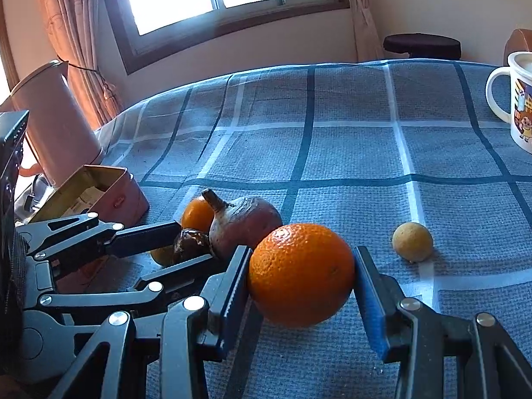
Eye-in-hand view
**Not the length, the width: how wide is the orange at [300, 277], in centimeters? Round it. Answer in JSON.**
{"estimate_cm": 4}

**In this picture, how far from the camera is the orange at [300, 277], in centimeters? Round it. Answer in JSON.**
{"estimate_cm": 9}

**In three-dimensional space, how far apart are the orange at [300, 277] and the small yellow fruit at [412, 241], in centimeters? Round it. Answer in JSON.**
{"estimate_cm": 9}

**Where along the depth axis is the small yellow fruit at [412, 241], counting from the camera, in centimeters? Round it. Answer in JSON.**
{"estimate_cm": 15}

